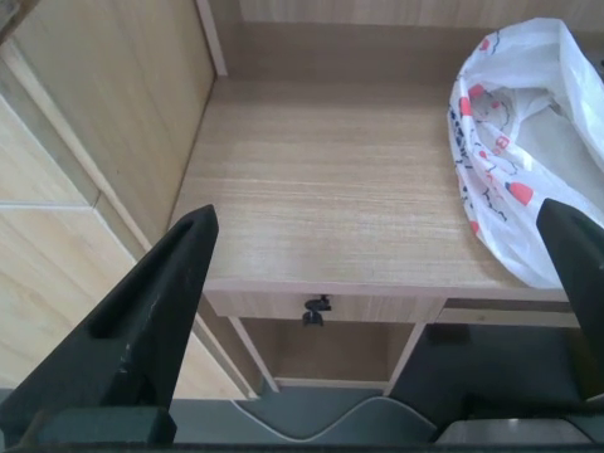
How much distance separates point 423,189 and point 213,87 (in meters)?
0.317

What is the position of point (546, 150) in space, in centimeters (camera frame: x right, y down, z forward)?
(29.9, -9.3, 48.8)

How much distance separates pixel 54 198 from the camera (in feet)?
1.086

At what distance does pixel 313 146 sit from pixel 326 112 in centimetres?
6.3

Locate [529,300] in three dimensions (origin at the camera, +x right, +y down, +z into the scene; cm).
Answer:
(25.3, 8.2, 44.3)

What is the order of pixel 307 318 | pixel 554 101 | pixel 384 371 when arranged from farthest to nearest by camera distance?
1. pixel 384 371
2. pixel 554 101
3. pixel 307 318

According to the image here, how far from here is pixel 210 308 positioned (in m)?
0.593

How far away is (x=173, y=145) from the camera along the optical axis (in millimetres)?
464

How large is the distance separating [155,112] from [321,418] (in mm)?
790

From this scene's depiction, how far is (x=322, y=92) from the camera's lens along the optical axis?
568mm

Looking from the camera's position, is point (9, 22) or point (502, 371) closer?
point (9, 22)

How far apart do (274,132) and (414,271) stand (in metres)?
0.247

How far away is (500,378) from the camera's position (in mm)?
961

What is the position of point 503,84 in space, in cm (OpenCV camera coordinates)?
(25.9, -18.2, 51.8)

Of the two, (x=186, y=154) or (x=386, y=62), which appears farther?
(x=386, y=62)

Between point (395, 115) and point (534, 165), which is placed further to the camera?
point (395, 115)

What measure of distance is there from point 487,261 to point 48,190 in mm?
393

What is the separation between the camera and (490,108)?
0.532 metres

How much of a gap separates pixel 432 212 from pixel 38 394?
16.64 inches

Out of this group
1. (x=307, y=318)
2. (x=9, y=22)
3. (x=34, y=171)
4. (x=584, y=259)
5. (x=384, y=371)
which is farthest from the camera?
(x=384, y=371)

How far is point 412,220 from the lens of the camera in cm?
44.4

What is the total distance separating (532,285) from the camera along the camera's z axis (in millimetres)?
378

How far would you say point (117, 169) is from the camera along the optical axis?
35.8cm
